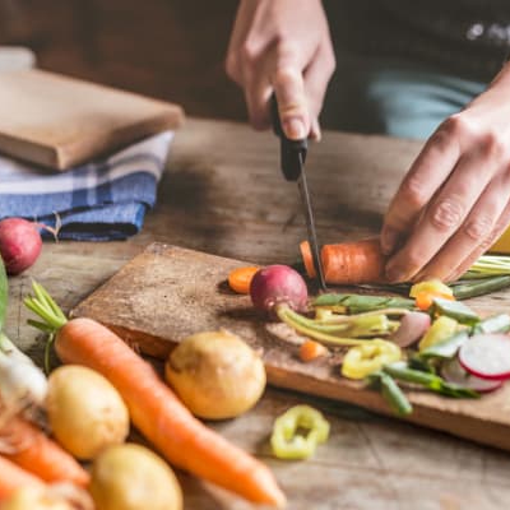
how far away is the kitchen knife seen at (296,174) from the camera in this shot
about 89.4 centimetres

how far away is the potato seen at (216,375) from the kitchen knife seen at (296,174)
about 21.0 centimetres

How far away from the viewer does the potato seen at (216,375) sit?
about 74.2 centimetres

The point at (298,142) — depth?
about 88.7 centimetres

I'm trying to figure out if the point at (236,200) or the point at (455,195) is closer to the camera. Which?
the point at (455,195)

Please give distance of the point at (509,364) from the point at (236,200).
about 35.3 centimetres

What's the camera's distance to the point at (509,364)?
about 75.4 centimetres

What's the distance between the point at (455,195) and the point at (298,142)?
about 13.0 centimetres

